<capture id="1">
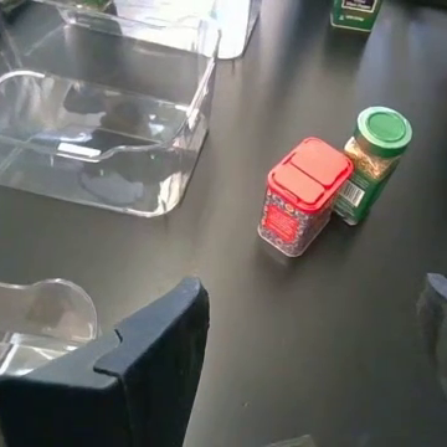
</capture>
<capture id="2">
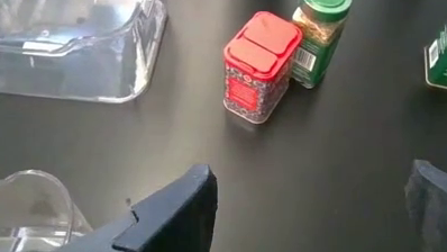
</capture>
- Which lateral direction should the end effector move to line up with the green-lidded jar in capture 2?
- Right
